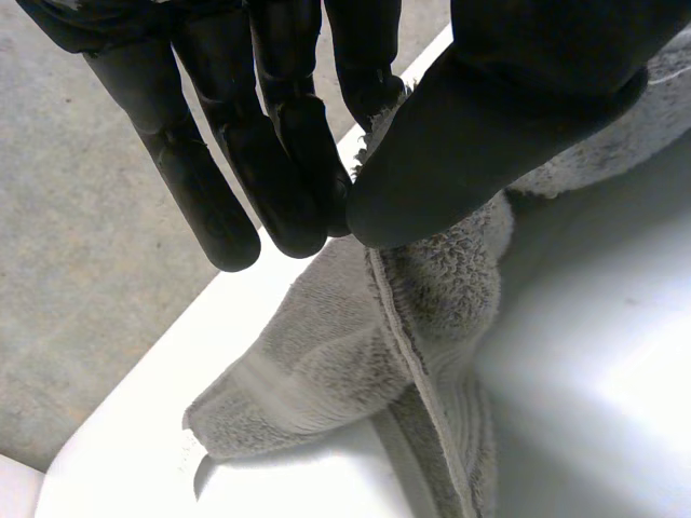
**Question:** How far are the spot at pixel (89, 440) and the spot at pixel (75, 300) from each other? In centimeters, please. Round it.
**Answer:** 20 cm

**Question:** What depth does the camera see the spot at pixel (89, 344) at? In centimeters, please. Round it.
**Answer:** 63 cm

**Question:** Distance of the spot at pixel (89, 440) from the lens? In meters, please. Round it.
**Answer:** 0.59 m

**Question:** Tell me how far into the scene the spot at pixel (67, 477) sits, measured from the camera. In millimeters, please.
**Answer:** 550 mm

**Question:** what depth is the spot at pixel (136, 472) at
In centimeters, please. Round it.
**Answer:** 45 cm

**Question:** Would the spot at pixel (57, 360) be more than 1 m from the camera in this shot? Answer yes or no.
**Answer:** no

